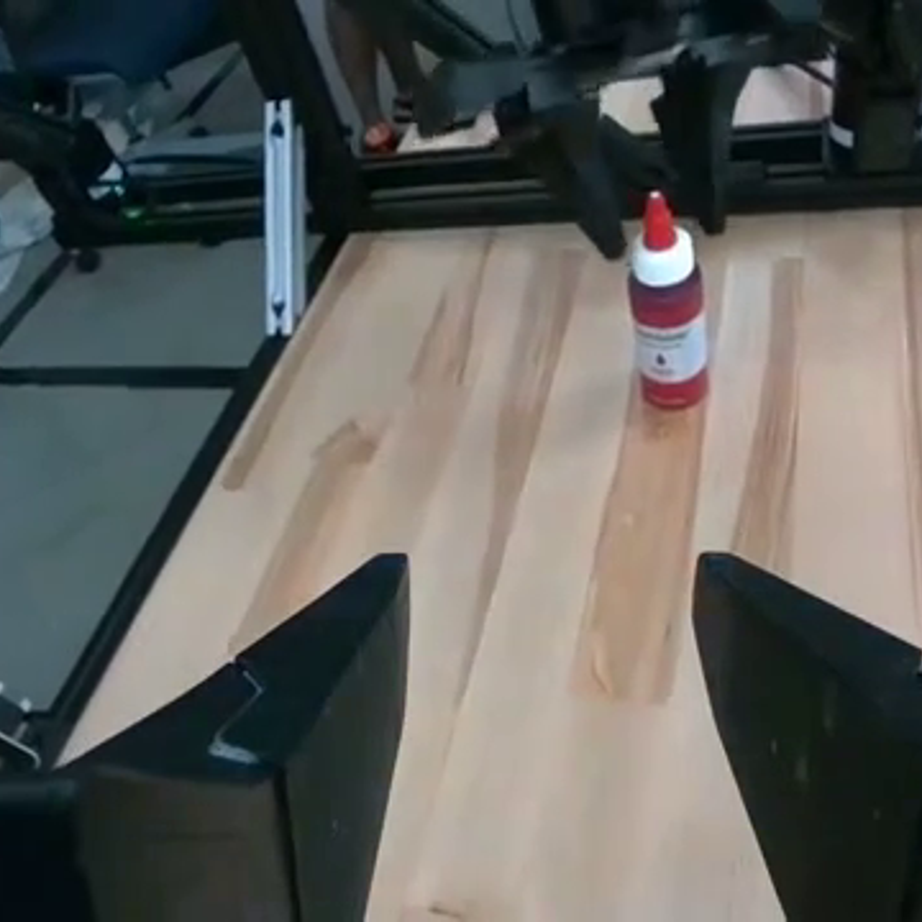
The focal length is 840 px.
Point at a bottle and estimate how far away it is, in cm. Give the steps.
Pixel: (667, 283)
Edges: (632, 303), (703, 298)
Size in the image = √((703 - 632)² + (303 - 298)²) = 71 px
Physical size ≈ 3.4 cm
Distance from the camera = focal length · physical size / size in the image = 840 · 3.4 / 71 = 40.2 cm
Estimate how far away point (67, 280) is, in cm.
239.8
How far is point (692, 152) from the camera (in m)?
0.384
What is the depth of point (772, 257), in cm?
49.9
